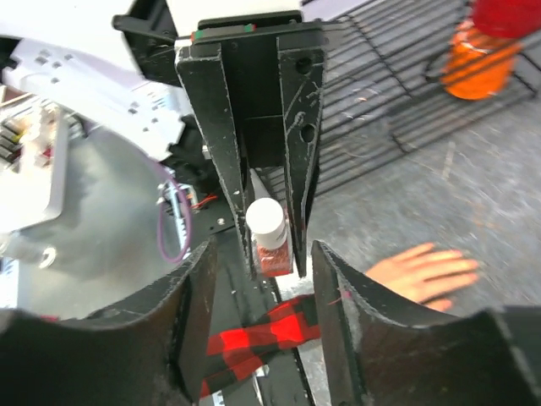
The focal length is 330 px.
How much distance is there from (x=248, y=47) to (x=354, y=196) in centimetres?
40.0

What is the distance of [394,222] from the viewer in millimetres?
488

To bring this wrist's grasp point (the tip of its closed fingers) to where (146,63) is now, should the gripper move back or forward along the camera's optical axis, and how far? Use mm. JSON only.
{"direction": "forward", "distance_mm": 123}

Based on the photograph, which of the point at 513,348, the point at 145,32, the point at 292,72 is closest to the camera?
the point at 513,348

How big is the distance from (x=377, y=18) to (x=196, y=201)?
50.1 centimetres

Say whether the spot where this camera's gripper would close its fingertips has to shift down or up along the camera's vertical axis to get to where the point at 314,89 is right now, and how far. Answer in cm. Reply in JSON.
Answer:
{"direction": "up", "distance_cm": 7.4}

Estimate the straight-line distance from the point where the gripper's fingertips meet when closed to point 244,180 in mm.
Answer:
50

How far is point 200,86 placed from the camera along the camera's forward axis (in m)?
0.15

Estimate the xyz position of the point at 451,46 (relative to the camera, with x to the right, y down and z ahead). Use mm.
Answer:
(266, -228, 476)

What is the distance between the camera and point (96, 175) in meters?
0.68

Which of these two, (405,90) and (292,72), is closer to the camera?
(292,72)

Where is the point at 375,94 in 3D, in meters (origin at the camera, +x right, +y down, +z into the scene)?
(0.187, -0.191, 0.575)

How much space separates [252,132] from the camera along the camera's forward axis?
19.7 cm

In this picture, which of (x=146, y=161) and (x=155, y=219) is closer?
(x=155, y=219)

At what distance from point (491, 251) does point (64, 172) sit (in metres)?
0.79

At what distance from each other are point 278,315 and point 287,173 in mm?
309

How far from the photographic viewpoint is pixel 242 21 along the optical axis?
15.3 cm

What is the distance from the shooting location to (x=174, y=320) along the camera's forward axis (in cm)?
8.0

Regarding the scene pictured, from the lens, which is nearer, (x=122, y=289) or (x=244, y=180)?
(x=244, y=180)

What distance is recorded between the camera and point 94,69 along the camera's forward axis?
15.79 inches

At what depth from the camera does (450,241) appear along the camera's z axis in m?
0.46

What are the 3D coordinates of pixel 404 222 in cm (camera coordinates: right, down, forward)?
(19.9, 2.8, 48.4)

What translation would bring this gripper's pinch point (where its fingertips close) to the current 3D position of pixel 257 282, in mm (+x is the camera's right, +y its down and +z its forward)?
(-16, 100, 355)

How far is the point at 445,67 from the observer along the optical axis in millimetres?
512

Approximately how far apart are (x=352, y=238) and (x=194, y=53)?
1.319 ft

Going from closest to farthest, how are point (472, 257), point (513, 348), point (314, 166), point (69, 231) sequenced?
1. point (513, 348)
2. point (314, 166)
3. point (472, 257)
4. point (69, 231)

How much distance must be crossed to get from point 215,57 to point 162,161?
13.94 inches
